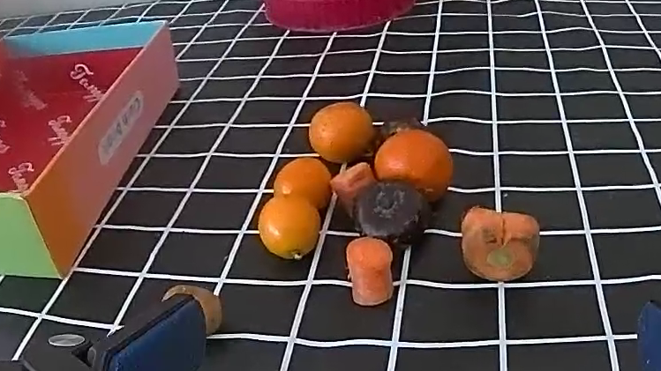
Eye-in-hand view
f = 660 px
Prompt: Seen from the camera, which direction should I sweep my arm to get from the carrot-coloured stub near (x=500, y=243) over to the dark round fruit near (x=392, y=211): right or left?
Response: left

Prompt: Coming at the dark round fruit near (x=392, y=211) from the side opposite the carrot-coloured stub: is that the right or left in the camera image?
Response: left

